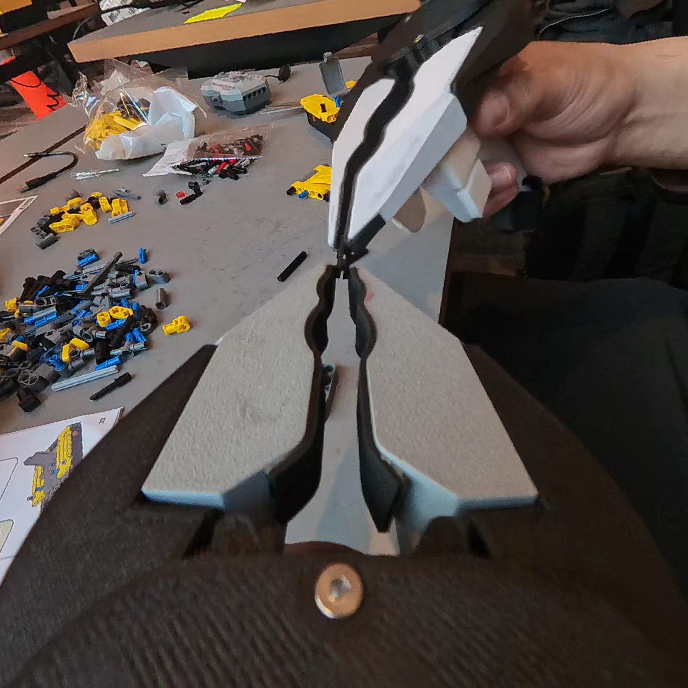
[request] Need depth of the grey table @ column 226, row 242 from the camera. Roughly is fine.
[reply] 0.33 metres.
[request] So how far away from us is the spot at column 462, row 424 in this picture? Roughly is fine.
[reply] 0.08 metres.
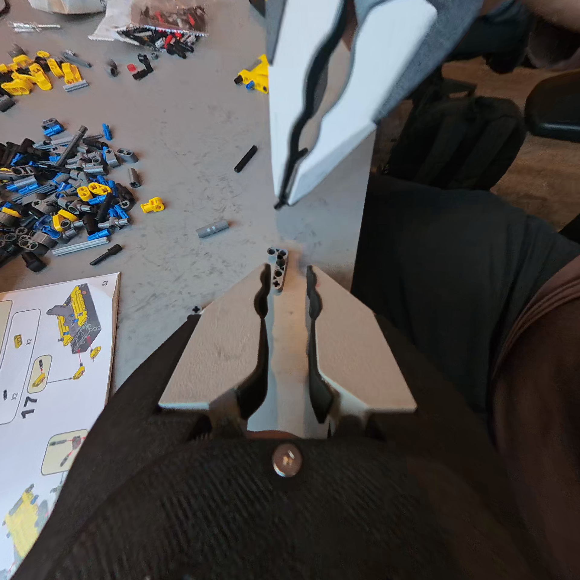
[request] Need depth of the grey L-shaped beam @ column 278, row 270 from the camera. Roughly is fine.
[reply] 0.17 metres.
[request] So how far away from us is the spot at column 565, row 233 in this picture? Roughly is fine.
[reply] 0.37 metres.
